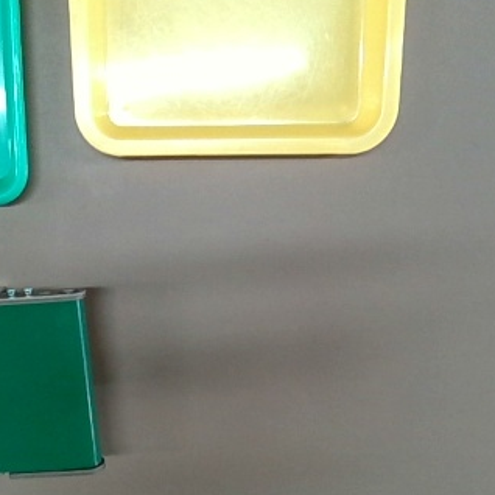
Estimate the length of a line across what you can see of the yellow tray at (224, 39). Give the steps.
True size: about 26.4 cm
Edges: (72, 42), (400, 42)
Size in pixels = 400 - 72 = 328 px
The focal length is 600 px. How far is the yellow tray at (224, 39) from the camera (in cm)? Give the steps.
Distance = focal length * true size / size in pixels = 600 * 26.4 / 328 = 48.3 cm
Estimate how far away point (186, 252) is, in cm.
54.8
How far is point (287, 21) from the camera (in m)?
0.50
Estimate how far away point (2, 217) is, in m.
0.54
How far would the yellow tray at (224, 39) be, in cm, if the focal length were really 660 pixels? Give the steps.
Distance = focal length * true size / size in pixels = 660 * 26.4 / 328 = 53.1 cm
